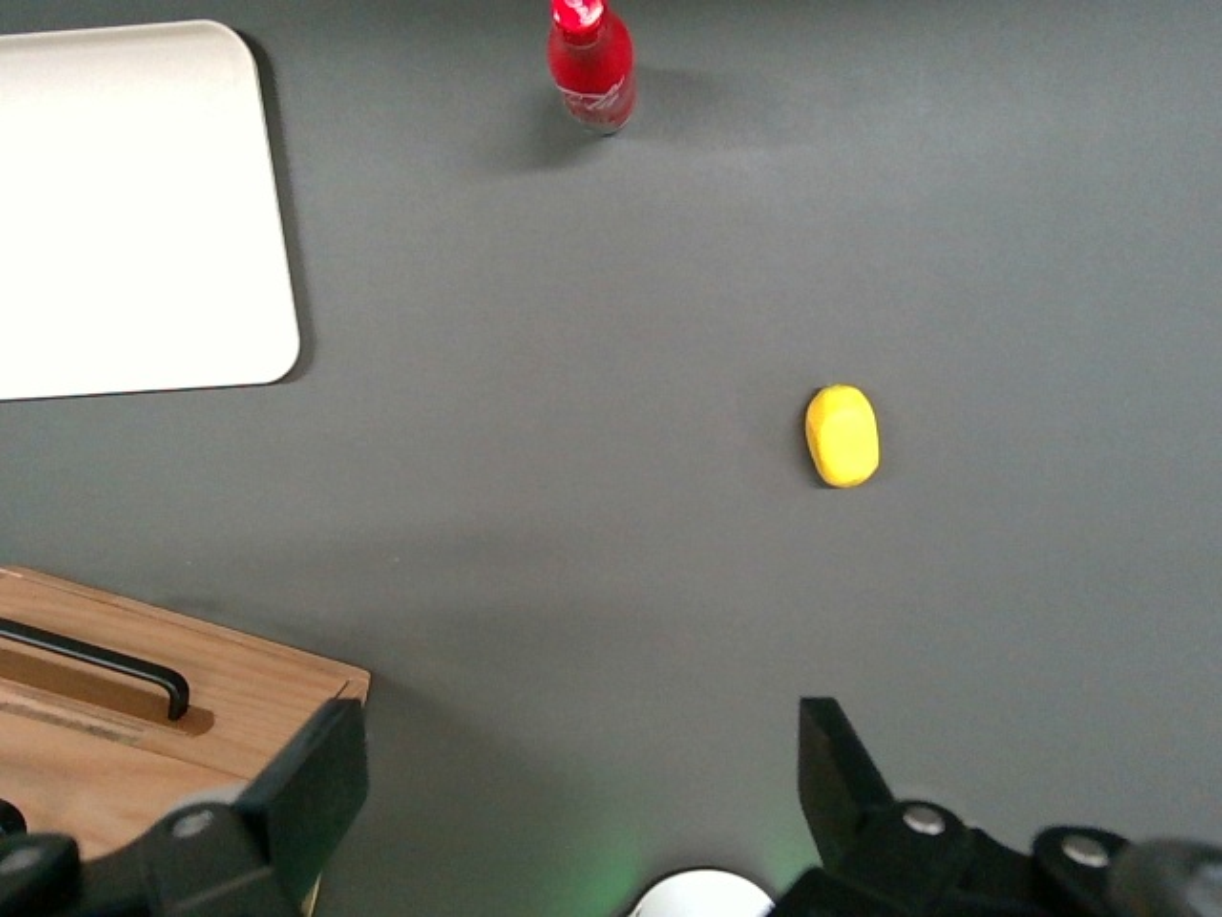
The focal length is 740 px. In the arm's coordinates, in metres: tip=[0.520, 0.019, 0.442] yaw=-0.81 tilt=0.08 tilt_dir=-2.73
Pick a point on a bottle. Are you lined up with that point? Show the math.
Bottle: at (592, 42)
Going straight down, the gripper lands at: (625, 411)
Gap right in the image ~ -0.008 m
Gap up in the image ~ 0.222 m
Image right, in the arm's axes = (cos(yaw), sin(yaw)) = (cos(-0.81), sin(-0.81)) = (0.689, -0.724)
Image up, in the arm's axes = (-sin(yaw), cos(yaw)) = (0.724, 0.689)
Move = gap right * image right + gap up * image up = -0.008 * (0.689, -0.724) + 0.222 * (0.724, 0.689) = (0.155, 0.159) m
New position = tip + move = (0.520, 0.019) + (0.155, 0.159) = (0.675, 0.178) m
Distance to move = sqrt(0.155**2 + 0.159**2) = 0.222 m
Lined up (within 0.02 m)? 0.222 >= 0.02, so no
